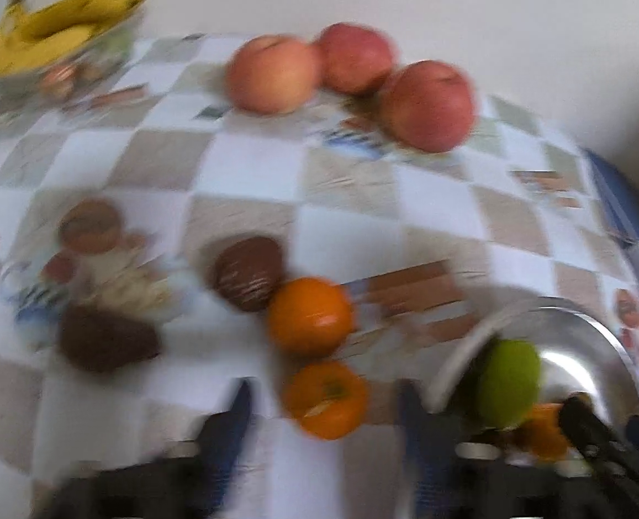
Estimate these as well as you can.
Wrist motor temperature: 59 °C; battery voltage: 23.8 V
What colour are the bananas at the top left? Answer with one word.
Yellow

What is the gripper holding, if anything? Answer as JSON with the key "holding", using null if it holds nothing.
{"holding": null}

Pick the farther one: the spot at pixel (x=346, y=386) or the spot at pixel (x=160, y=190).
the spot at pixel (x=160, y=190)

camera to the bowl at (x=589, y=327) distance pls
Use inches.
around 7.1 inches

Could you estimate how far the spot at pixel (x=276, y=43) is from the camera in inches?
around 8.6 inches

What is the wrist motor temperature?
The wrist motor temperature is 59 °C.

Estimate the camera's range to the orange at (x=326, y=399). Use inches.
around 5.2 inches

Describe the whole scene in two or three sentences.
A table with a checked, patterned tablecloth has various fruits spread across it, including round citrus fruits, two dark brown fruits and three peach-like fruits near the back. A shiny metal bowl with more fruit sits on the right, and bananas are in a container at the top left. The dark fingers of a gripper show at the bottom of the slightly blurry picture.

